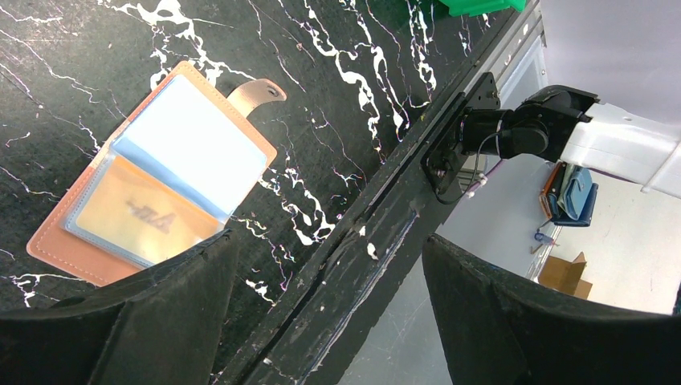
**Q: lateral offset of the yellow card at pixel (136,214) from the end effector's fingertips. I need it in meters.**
left by 0.120 m

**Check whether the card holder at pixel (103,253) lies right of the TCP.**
no

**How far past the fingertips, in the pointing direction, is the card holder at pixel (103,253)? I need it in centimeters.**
1.7 cm

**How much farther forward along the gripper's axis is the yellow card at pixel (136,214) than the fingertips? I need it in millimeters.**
45 mm

